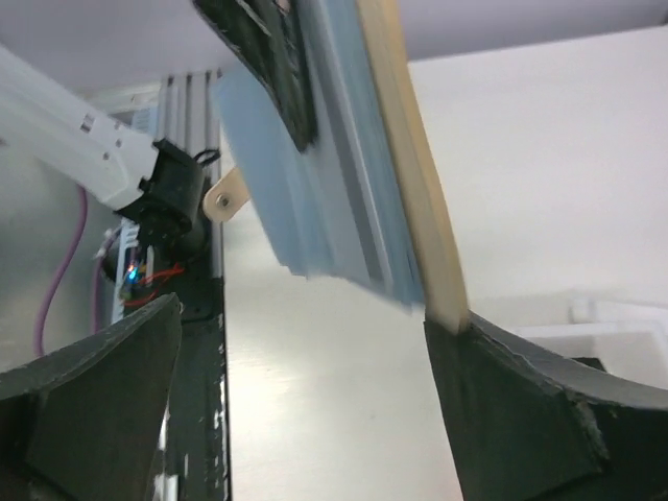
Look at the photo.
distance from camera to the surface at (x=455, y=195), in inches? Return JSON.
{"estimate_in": 23}

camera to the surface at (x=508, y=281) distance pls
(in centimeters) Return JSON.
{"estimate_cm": 51}

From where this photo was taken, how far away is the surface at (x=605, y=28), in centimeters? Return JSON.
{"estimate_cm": 73}

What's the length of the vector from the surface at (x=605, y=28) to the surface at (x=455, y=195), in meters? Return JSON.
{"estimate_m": 0.42}

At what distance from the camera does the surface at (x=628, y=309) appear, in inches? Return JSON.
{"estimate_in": 19}

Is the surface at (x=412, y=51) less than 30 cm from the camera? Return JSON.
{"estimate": false}

